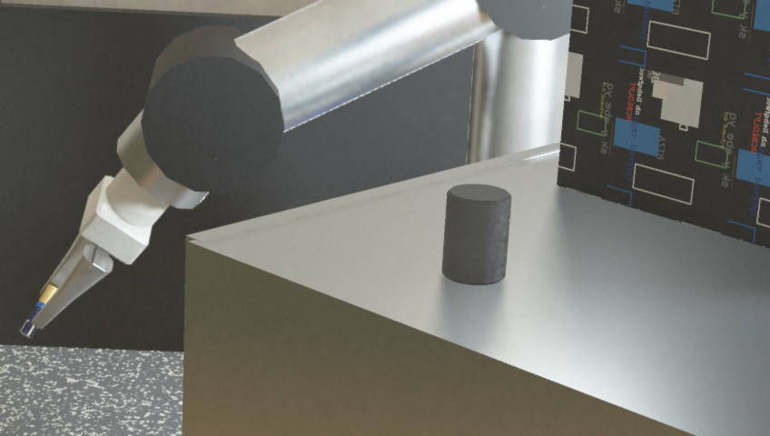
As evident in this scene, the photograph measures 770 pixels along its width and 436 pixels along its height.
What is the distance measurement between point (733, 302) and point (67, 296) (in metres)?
0.731

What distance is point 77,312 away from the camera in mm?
1844

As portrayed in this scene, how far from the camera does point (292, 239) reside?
71.5cm

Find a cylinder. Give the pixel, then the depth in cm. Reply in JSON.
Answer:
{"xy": [476, 233], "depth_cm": 66.4}

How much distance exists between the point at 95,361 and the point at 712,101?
36.53 inches

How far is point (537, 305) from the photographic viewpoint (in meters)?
0.653

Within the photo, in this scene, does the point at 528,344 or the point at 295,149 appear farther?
the point at 295,149

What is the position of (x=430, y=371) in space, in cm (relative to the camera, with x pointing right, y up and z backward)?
(1.7, -5.7, -62.2)

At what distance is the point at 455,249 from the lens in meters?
0.670

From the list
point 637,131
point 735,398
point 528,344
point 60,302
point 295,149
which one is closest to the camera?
point 735,398

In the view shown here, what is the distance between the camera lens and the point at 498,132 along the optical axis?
4.230 feet

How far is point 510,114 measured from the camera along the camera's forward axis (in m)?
1.282

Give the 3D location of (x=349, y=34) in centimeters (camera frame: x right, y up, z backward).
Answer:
(-2.6, 13.3, -122.5)

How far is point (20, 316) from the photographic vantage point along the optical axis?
6.049ft

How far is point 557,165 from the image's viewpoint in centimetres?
85.0

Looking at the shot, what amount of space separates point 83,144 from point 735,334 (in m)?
1.244

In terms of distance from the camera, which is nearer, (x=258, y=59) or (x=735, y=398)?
(x=735, y=398)

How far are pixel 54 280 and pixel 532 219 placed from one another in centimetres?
67.5
